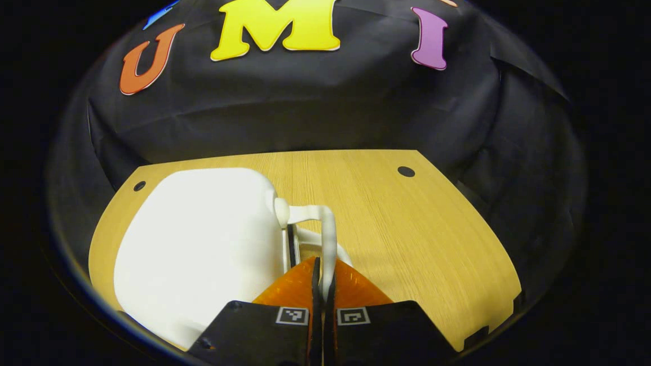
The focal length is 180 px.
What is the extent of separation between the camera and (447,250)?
0.257 m

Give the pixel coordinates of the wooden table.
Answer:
[419,233]

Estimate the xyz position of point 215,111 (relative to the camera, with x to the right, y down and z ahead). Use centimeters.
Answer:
(-29.1, -21.3, 37.0)

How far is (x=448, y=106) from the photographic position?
17.80 inches

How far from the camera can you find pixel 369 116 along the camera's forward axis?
45.7cm

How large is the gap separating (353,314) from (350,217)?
0.263 meters

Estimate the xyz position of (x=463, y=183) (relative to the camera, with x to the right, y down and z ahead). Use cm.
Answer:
(63.2, 0.3, 64.2)

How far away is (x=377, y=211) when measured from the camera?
1.093 ft

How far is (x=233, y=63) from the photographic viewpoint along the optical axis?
299mm

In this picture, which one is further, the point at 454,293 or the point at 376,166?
the point at 376,166

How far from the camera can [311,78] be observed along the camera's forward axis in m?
0.367

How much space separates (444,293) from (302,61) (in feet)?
1.990

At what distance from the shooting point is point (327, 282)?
99 millimetres

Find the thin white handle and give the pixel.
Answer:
(328, 227)

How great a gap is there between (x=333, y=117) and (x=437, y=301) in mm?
512

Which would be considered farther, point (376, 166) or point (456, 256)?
point (376, 166)

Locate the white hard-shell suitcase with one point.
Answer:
(193, 244)

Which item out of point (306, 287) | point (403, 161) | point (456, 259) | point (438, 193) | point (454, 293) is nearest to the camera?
point (306, 287)

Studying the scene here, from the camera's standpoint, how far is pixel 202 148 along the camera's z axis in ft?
1.398

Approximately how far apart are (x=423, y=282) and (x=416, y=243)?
8.6cm
